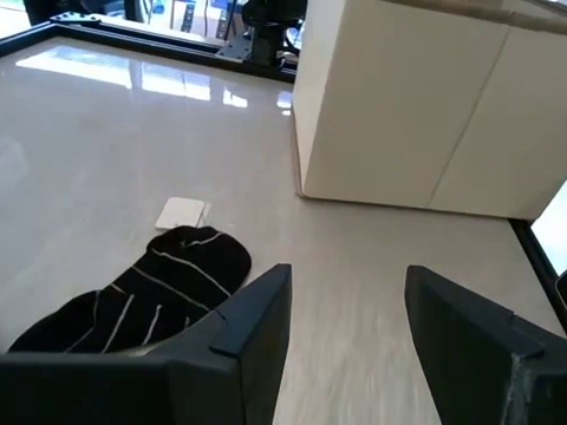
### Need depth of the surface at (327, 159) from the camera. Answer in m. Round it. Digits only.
0.39

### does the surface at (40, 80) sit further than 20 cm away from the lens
yes

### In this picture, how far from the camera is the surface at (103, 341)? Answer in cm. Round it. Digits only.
24

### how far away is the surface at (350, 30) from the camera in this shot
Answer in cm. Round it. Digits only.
31

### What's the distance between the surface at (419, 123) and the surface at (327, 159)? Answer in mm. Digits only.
95

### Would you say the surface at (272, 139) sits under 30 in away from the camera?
yes

